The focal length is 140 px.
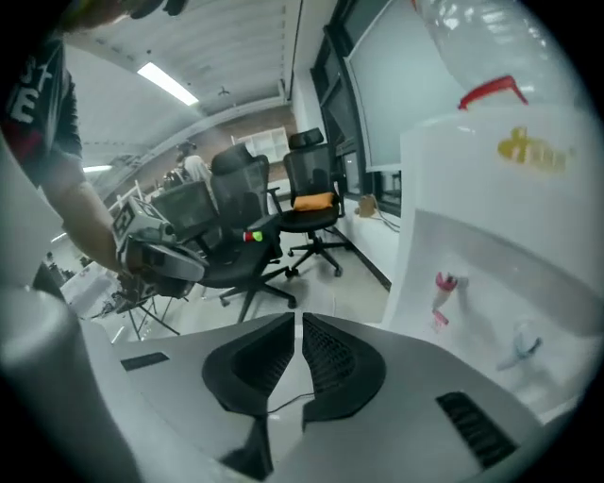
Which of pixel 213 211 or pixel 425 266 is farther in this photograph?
pixel 213 211

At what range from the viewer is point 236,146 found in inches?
33.05

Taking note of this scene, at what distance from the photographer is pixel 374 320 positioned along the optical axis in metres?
0.739

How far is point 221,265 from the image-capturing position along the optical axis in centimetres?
77.6

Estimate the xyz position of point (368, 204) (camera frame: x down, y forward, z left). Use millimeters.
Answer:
(-338, 1156, -604)

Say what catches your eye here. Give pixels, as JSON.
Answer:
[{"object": "white water dispenser", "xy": [501, 246]}, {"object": "red tap", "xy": [443, 288]}]

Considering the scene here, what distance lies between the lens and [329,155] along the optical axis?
1.170 meters

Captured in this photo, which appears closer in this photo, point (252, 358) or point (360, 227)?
point (252, 358)

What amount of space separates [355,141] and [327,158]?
0.440m

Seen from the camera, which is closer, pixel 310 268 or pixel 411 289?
pixel 411 289

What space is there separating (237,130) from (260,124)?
519 millimetres

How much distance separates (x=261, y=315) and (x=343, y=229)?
3.919ft

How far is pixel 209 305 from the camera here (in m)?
1.082

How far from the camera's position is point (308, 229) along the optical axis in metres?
1.016

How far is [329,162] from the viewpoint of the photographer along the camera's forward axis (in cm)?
119.1

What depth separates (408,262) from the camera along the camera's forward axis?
194 mm

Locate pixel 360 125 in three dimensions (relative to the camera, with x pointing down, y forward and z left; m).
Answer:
(-1.164, 1.127, -0.613)

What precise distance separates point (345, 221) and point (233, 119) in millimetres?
3298
